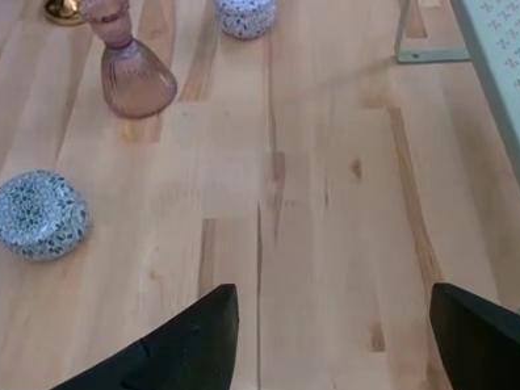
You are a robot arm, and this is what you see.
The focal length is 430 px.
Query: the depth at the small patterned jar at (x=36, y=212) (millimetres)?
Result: 296
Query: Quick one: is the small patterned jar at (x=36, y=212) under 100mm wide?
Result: Yes
